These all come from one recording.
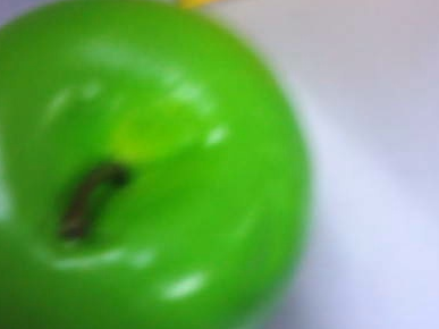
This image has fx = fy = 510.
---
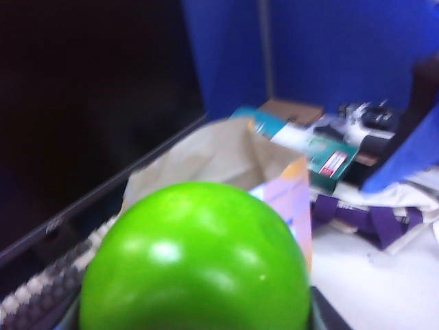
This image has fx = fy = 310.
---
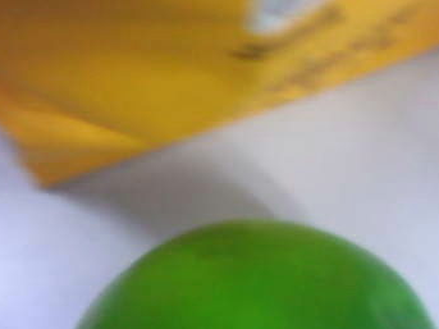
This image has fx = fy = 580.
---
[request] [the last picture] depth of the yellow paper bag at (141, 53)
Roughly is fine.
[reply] 4 in
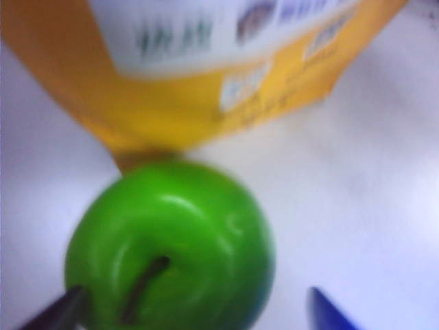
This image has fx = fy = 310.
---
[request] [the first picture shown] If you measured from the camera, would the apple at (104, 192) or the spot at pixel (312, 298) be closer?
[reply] The apple at (104, 192)
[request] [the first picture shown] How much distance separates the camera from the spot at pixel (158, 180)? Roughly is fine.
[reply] 4 in
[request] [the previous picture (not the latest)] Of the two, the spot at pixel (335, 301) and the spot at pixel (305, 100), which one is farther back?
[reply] The spot at pixel (305, 100)
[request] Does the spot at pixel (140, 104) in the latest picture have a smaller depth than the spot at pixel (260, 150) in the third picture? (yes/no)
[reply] Yes
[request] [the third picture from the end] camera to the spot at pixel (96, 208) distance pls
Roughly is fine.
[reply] 22 in
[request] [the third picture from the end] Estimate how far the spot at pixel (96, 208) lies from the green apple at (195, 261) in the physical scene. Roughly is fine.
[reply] 21 in
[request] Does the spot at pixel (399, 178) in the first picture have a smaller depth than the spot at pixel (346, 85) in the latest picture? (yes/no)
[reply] Yes
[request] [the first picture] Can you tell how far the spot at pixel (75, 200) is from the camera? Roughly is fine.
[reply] 3 in
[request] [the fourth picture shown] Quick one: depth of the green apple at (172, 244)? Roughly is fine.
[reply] 4 in
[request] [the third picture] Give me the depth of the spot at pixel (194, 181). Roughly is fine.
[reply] 7 in
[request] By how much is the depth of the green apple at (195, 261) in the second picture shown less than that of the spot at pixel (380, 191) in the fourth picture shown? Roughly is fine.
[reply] 5 in
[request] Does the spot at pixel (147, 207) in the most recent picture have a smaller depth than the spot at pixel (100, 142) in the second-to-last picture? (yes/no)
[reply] Yes
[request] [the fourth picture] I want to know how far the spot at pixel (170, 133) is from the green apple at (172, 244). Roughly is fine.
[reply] 2 in
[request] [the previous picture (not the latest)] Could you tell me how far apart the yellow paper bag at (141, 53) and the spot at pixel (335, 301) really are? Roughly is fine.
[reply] 2 in
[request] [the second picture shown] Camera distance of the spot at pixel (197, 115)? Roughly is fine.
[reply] 22 in
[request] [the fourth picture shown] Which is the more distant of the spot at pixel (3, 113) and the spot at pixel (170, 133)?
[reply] The spot at pixel (3, 113)
